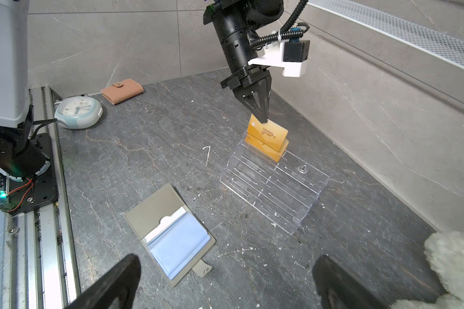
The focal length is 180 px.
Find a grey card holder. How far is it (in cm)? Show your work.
Pixel: (176, 238)
Edges: (148, 197), (202, 276)
Apparent size = sqrt((202 - 148)^2 + (276 - 197)^2) = 96 px
True size: about 18.2 cm
Depth = focal length * true size / apparent size = 180 * 18.2 / 96 = 34.1 cm
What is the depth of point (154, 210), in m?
0.369
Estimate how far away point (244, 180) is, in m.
0.454
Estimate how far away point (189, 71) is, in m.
0.791
